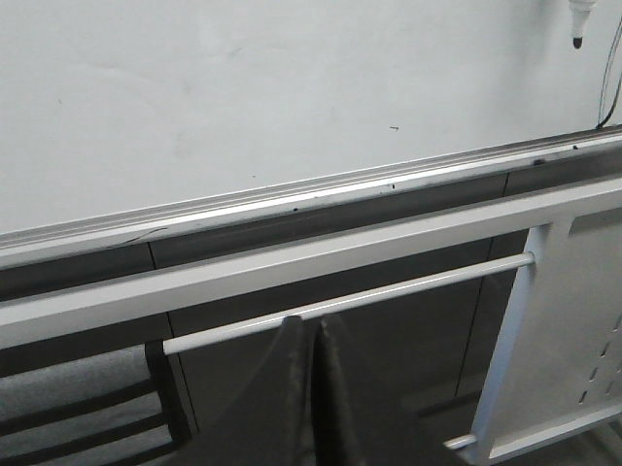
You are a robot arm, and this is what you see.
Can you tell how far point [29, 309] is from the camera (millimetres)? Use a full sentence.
Measured from the camera, point [29, 309] is 273 millimeters away.
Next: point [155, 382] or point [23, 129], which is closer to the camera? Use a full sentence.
In this photo, of point [155, 382] and point [23, 129], the one closer to the camera is point [23, 129].
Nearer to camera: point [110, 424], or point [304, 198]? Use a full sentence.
Checking point [110, 424] against point [304, 198], the one with less depth is point [304, 198].
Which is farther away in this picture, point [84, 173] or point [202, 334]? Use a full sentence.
Comparing how far point [84, 173] and point [202, 334] are from the camera, the farther is point [202, 334].
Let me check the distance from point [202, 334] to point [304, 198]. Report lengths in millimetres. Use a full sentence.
Between point [202, 334] and point [304, 198], the distance is 126 millimeters.
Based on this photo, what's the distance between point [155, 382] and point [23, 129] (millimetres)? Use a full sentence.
The distance from point [155, 382] to point [23, 129] is 191 millimeters.
